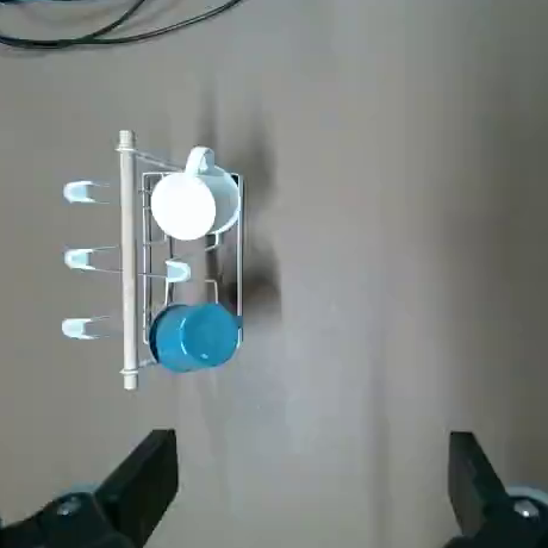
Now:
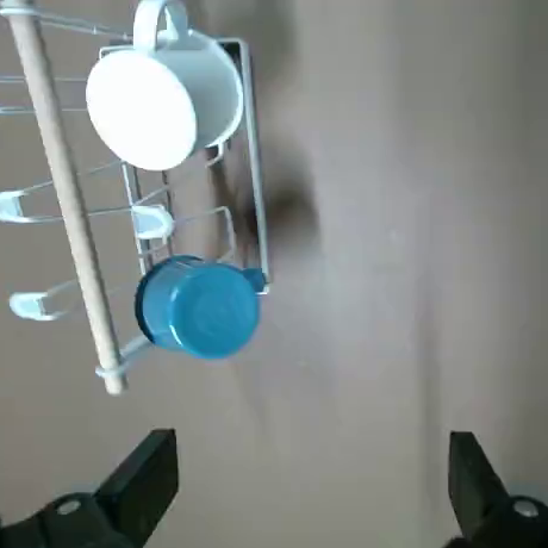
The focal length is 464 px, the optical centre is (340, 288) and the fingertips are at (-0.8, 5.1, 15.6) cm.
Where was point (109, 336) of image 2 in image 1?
[134, 347]
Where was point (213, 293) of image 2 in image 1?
[210, 324]
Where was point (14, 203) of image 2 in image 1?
[85, 256]
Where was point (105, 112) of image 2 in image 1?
[161, 205]
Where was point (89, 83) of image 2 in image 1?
[154, 190]
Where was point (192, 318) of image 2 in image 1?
[194, 339]
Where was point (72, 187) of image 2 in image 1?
[133, 246]
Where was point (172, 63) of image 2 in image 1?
[206, 181]
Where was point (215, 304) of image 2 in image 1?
[210, 332]
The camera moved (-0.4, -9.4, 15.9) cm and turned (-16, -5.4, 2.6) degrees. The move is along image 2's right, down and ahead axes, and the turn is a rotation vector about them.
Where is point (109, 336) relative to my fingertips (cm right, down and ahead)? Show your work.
Same point in image 1: (134, 347)
Lens distortion: small
Corrected for the turn = (134, 347) rotated by (16, 5.4, -2.6) degrees = (184, 225)
Disparity in y = 225 - 336 = -111 px
Pixels from centre = 225 - 288 = -63 px
Depth = (focal length · move down - pixels from centre · move ahead) / disparity = (464 · (-9.4) - (-63) · 15.9) / (-111) = (-4361.6 - (-1001.7)) / (-111) = -3359.9 / (-111) = 30.3 cm
Right of the camera = (x - centre x) · depth / focal length = (109 - 340) · 30.3 / 464 = -15.1 cm
Down from the camera = (y - centre y) · depth / focal length = (336 - 288) · 30.3 / 464 = 3.1 cm
From the fingertips = (right, down, depth) - fingertips = (-15.1, 3.1, 30.3) - (-0.8, 5.1, 15.6) = (-14.3, -2.0, 14.7) cm
Between the fingers? no
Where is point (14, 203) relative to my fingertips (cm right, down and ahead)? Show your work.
Same point in image 1: (85, 256)
Lens distortion: small
Corrected for the turn = (85, 256) rotated by (16, 5.4, -2.6) degrees = (123, 136)
Disparity in x = 123 - 14 = 109 px
Pixels from centre = 123 - 340 = -217 px
Depth = (focal length · move right - pixels from centre · move ahead) / disparity = (464 · (-0.4) - (-217) · 15.9) / 109 = (-185.6 - (-3450.3)) / 109 = 3264.7 / 109 = 30.0 cm
Right of the camera ≈ -21.3 cm
Down from the camera ≈ -5.6 cm
From the fingertips = (right, down, depth) - fingertips = (-21.3, -5.6, 30.0) - (-0.8, 5.1, 15.6) = (-20.5, -10.7, 14.4) cm
Between the fingers? no
